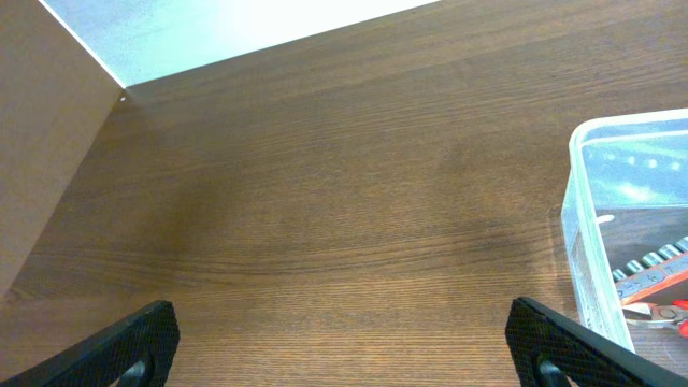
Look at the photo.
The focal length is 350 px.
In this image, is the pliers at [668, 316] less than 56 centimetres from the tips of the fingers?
yep
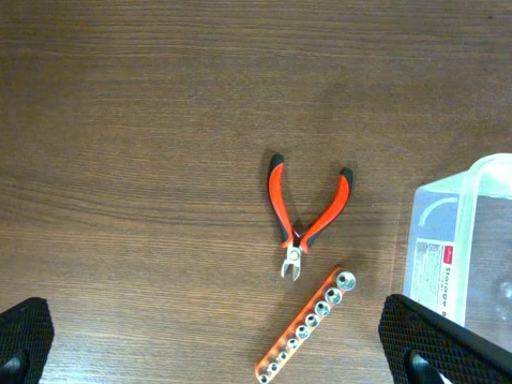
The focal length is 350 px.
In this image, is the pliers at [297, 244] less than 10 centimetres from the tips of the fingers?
nope
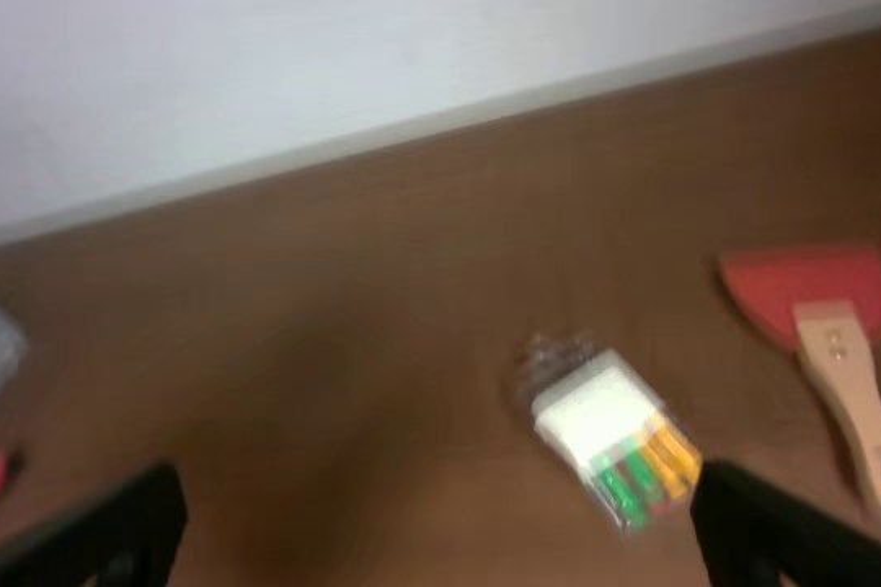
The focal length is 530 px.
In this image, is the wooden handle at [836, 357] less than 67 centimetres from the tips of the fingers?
yep
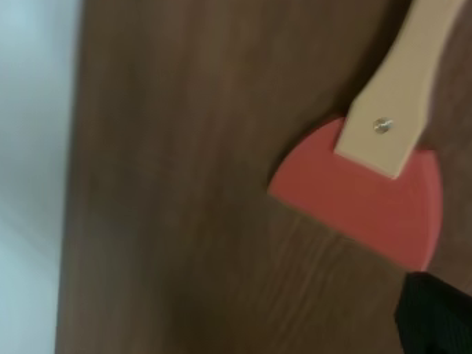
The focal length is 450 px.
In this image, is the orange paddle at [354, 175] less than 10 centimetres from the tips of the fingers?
nope
